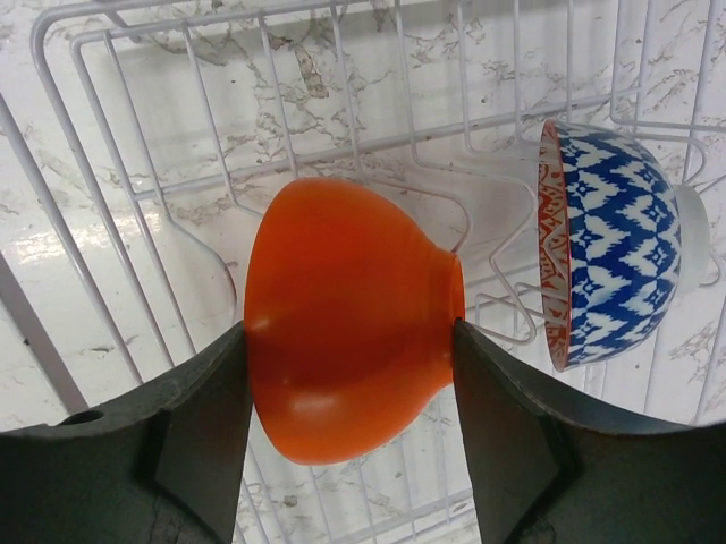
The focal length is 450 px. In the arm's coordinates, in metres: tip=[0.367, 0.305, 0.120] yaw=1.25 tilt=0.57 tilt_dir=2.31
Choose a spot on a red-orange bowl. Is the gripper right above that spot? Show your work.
Red-orange bowl: at (346, 319)
Spot straight below the gripper: (355, 334)
Gap right in the image ≈ -0.005 m
Gap up in the image ≈ 0.013 m
Image right, in the arm's axes = (cos(yaw), sin(yaw)) = (cos(1.25), sin(1.25)) = (0.315, 0.949)
Image up, in the arm's axes = (-sin(yaw), cos(yaw)) = (-0.949, 0.315)
Move = gap right × image right + gap up × image up = -0.005 × (0.315, 0.949) + 0.013 × (-0.949, 0.315) = (-0.014, -0.001) m
Goal = tip + move = (0.367, 0.305) + (-0.014, -0.001) = (0.353, 0.304) m
Distance to move = √((-0.014)² + (-0.001)²) = 0.014 m
Lined up (within 0.02 m)? 0.014 < 0.02, so yes
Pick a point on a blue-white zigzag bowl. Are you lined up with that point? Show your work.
Blue-white zigzag bowl: at (607, 243)
Spot straight below the gripper: (355, 334)
Gap right in the image ≈ 0.090 m
Gap up in the image ≈ 0.027 m
Image right, in the arm's axes = (cos(yaw), sin(yaw)) = (cos(1.25), sin(1.25)) = (0.315, 0.949)
Image up, in the arm's axes = (-sin(yaw), cos(yaw)) = (-0.949, 0.315)
Move = gap right × image right + gap up × image up = 0.090 × (0.315, 0.949) + 0.027 × (-0.949, 0.315) = (0.003, 0.094) m
Goal = tip + move = (0.367, 0.305) + (0.003, 0.094) = (0.370, 0.399) m
Distance to move = √(0.003² + 0.094²) = 0.094 m
Lined up (within 0.02 m)? 0.094 ≥ 0.02, so no
